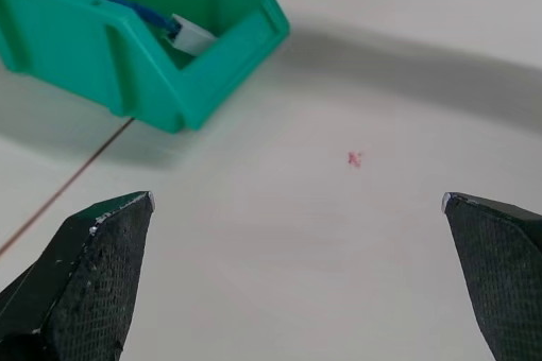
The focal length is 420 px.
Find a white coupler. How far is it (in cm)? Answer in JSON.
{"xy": [189, 32], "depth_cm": 27.7}
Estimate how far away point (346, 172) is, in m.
0.237
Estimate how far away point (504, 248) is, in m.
0.079
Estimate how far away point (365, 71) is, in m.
0.304
